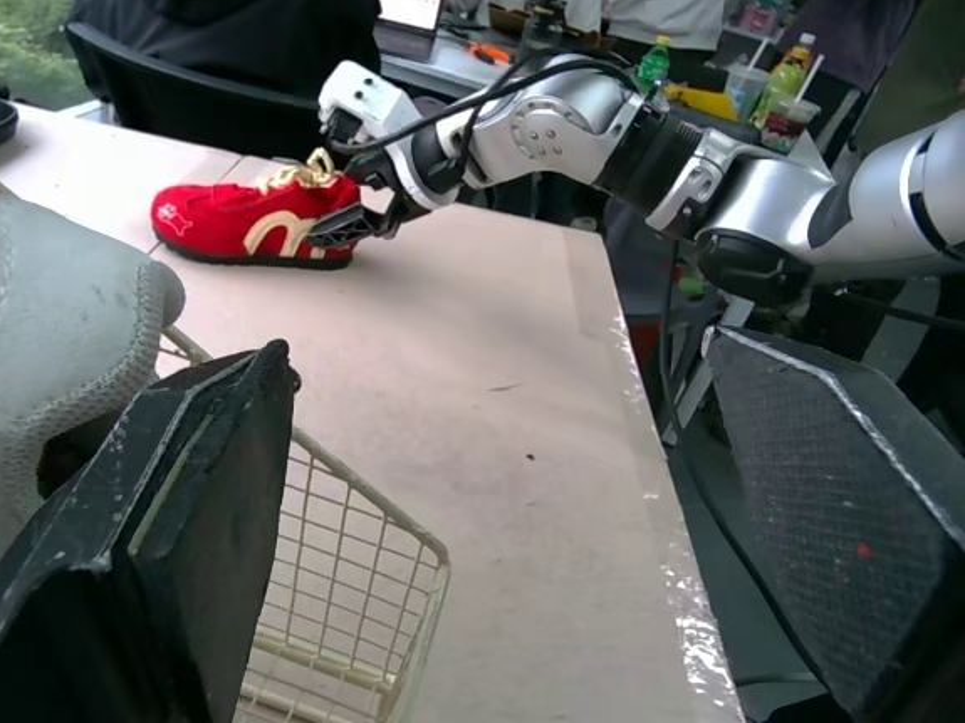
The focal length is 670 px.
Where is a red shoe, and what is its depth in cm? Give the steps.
Location: (229, 223)
Edges: (155, 200), (336, 211)
Size in pixels = sqrt((336 - 155)**2 + (211 - 200)**2) = 181 px
Actual size ~ 13.7 cm
Depth = focal length * actual size / size in pixels = 670 * 13.7 / 181 = 50.7 cm
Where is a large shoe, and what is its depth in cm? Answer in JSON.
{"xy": [31, 319], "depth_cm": 8.9}
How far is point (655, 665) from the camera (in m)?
0.303
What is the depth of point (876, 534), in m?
0.064
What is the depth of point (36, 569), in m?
0.056
